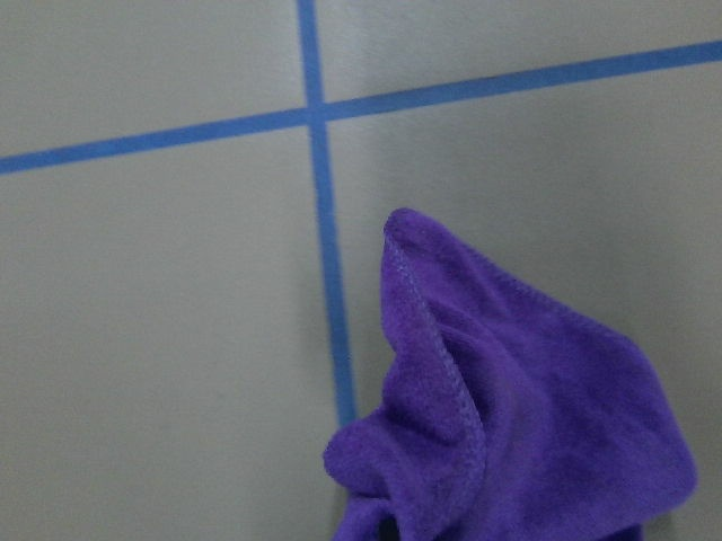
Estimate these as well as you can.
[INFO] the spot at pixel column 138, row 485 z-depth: 265 millimeters
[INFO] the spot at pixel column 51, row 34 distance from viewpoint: 289 millimeters
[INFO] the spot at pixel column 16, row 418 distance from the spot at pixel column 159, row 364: 86 millimeters
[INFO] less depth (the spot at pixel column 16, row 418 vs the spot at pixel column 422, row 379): the spot at pixel column 422, row 379
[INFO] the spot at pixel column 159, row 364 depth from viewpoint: 269 millimeters
